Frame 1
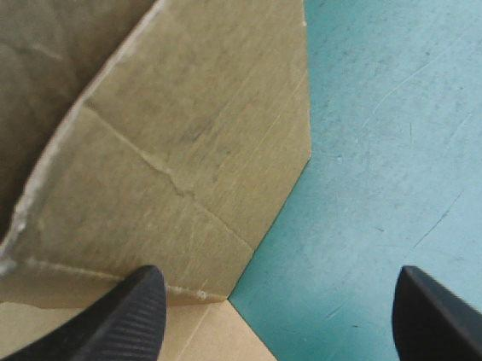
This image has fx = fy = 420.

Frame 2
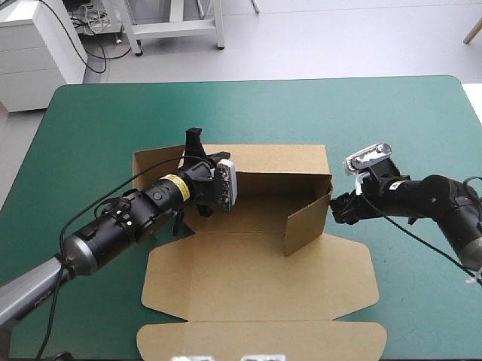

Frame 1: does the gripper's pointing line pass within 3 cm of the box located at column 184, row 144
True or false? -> False.
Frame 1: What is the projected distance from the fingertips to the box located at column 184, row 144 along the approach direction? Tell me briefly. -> 0.8 cm forward.
